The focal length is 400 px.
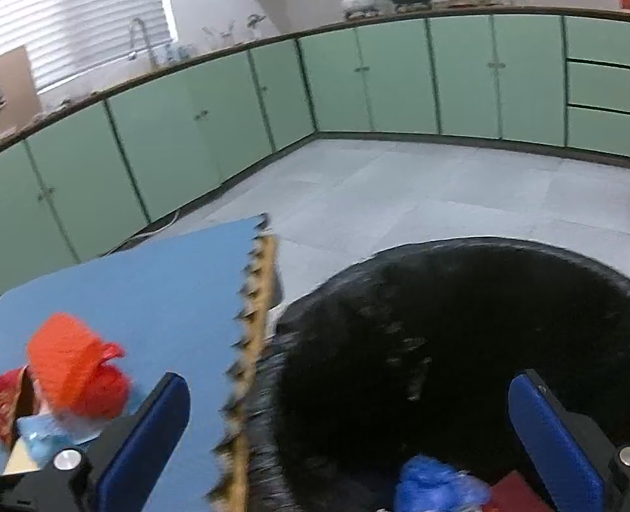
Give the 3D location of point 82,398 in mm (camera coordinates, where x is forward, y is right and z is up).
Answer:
(246, -175, -104)

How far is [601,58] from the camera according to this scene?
4.307 feet

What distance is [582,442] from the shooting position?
0.220ft

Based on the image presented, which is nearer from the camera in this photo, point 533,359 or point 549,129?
point 533,359

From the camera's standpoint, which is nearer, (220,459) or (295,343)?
(220,459)

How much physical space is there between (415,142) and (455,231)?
109.3cm

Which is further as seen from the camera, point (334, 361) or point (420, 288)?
point (420, 288)

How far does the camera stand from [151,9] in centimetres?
208.0

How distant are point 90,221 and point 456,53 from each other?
2020 mm

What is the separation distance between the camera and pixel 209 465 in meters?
0.244

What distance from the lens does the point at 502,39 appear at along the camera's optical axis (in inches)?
62.81

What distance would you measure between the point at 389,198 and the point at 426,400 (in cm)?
138.8

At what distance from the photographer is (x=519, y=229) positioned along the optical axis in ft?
4.222

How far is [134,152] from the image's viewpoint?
5.847ft

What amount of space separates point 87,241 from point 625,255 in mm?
2215

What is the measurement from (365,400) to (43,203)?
174.2cm

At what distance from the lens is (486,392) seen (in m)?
0.386

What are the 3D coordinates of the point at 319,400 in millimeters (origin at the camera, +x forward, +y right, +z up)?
(307, 2, -117)

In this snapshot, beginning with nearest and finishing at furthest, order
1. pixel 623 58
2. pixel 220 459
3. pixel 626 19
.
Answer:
pixel 220 459, pixel 626 19, pixel 623 58

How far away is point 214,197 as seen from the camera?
2230 millimetres

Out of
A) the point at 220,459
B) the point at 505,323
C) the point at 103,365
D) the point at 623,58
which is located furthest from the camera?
the point at 623,58

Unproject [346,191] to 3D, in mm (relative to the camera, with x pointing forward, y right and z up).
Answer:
(1871, 147, 306)

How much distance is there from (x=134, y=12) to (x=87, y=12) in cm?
33.3
